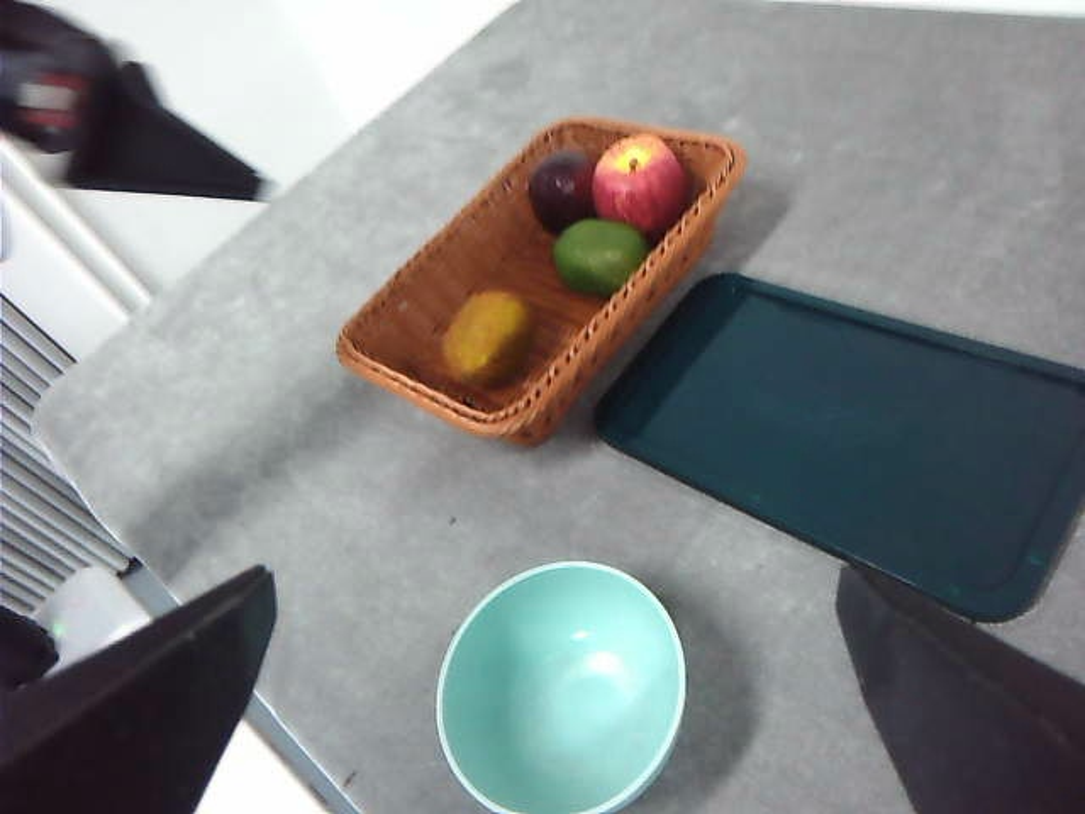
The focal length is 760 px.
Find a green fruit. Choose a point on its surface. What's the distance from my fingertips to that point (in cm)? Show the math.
Where the fingertips would meet: pixel (562, 588), depth: about 12.3 cm
Green fruit: pixel (597, 253), depth: about 53.1 cm
Ahead = object depth - fingertip depth = 53.1 - 12.3 = 40.8 cm
Right of the fingertips: about 2.8 cm
Down from the fingertips: about -13.5 cm
Straight-line distance = sqrt(ahead^2 + right^2 + down^2) = sqrt(40.8^2 + 2.8^2 + (-13.5)^2) = 43.1 cm
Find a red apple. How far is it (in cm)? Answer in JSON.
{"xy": [639, 182], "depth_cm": 53.7}
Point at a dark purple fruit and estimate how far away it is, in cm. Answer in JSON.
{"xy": [561, 190], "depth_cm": 58.1}
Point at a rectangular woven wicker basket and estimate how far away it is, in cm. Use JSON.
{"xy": [402, 340], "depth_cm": 58.5}
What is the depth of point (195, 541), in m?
0.56
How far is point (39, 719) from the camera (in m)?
0.08
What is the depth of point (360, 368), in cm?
53.1
